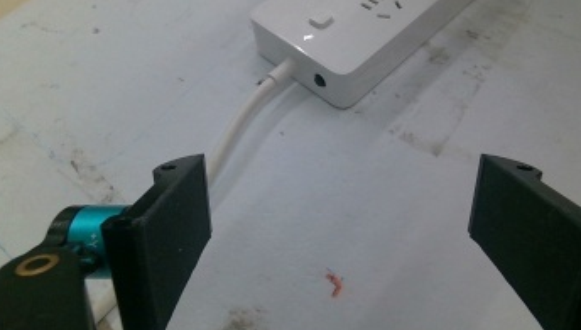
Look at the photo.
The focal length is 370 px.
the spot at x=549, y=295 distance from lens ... 7 cm
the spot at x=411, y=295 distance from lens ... 17 cm
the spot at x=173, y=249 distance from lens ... 8 cm
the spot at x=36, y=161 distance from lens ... 24 cm
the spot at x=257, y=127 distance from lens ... 23 cm
